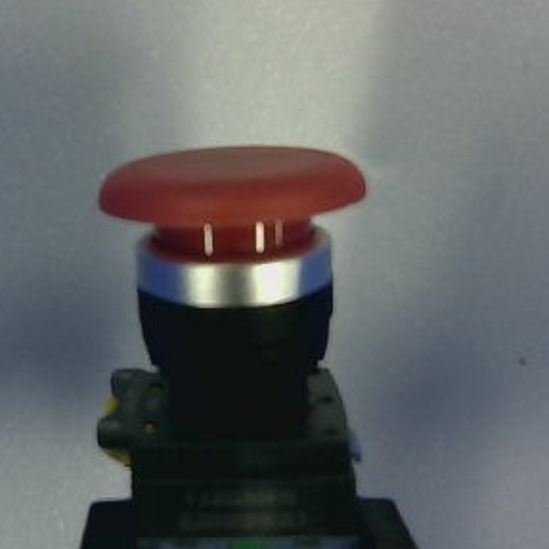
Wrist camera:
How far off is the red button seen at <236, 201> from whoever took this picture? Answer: Roughly 131 mm.
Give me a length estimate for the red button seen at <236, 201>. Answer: It comes to about 39 mm.
